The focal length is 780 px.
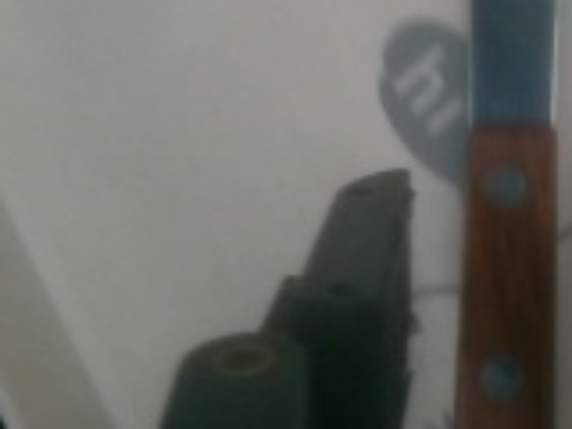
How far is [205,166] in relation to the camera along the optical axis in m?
0.14

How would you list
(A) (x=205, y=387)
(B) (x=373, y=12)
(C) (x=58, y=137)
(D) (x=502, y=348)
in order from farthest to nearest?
(C) (x=58, y=137)
(B) (x=373, y=12)
(D) (x=502, y=348)
(A) (x=205, y=387)

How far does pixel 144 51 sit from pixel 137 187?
24mm

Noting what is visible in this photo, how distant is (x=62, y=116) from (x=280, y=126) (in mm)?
42

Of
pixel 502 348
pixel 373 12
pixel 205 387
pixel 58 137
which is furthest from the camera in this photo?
pixel 58 137

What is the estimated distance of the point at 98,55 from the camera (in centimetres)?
14.9

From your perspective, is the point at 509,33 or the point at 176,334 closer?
the point at 509,33

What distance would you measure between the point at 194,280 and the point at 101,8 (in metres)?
0.05

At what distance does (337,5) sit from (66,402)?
82 mm

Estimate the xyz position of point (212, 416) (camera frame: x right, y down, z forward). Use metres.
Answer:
(-0.005, 0.016, 0.065)

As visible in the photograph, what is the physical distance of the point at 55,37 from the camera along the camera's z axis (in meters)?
0.15

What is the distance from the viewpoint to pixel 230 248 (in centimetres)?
13.9

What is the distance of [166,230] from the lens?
0.14 metres

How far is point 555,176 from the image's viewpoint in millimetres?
102

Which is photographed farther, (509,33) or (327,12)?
(327,12)

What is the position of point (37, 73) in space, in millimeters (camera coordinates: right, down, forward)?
(-44, -26, 153)

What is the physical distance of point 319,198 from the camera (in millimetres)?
133

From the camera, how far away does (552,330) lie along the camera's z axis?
9.6 centimetres

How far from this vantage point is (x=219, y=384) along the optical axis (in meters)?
0.07

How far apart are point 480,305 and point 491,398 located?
1.1 centimetres

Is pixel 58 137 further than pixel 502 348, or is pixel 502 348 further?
pixel 58 137

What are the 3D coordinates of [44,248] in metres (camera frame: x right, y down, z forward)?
(-0.042, 0.006, 0.151)
